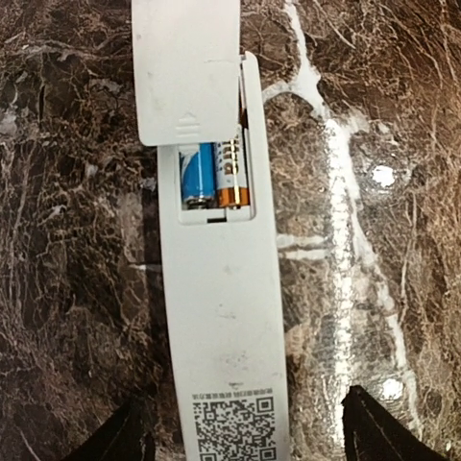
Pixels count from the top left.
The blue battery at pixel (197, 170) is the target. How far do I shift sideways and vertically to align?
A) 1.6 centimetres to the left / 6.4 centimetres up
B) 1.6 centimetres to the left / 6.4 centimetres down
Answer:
A
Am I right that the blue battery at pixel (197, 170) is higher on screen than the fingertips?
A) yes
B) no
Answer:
A
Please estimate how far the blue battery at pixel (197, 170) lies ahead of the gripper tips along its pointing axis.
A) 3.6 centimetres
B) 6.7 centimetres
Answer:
A
